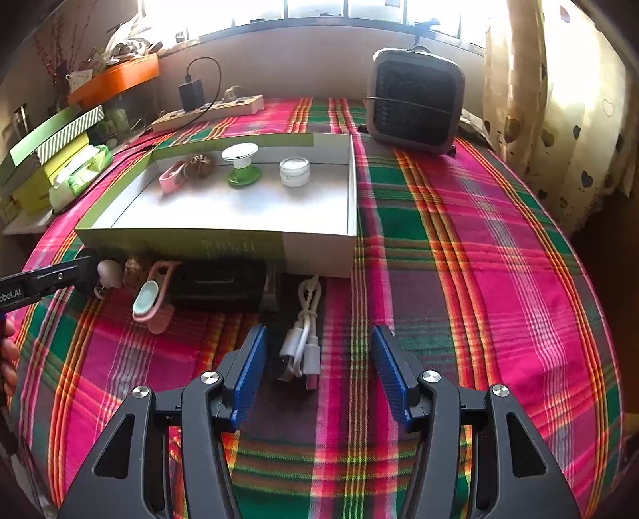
how far is it the pink clip @ [172, 178] to the shallow green-and-white cardboard box @ [180, 244] As the crow flies, the pink clip @ [172, 178] to the shallow green-and-white cardboard box @ [180, 244] is 12.3 centimeters.
Looking at the small white jar @ [294, 173], how wide is it? The physical width of the small white jar @ [294, 173] comes out to 2.7 centimeters.
Order the shallow green-and-white cardboard box @ [180, 244] and the grey mini heater @ [417, 108] by distance to the camera: which is closest? Looking at the shallow green-and-white cardboard box @ [180, 244] and the grey mini heater @ [417, 108], the camera sits closer to the shallow green-and-white cardboard box.
